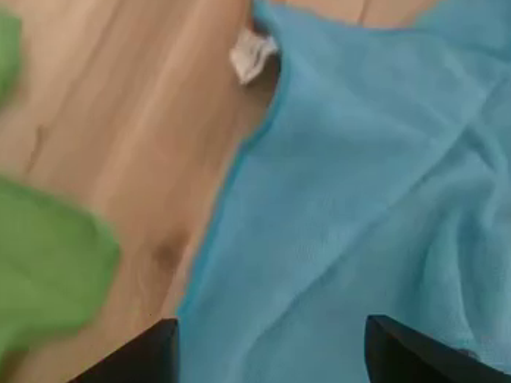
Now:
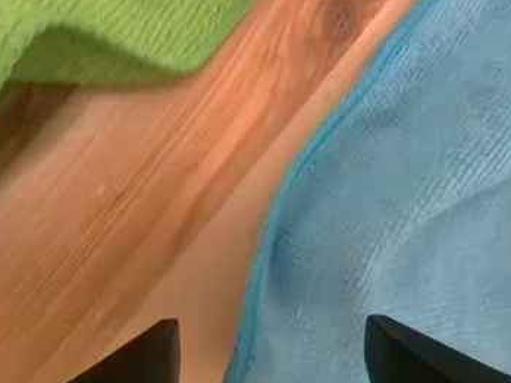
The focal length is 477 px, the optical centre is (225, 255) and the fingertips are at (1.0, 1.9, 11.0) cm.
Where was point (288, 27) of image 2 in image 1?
[139, 272]
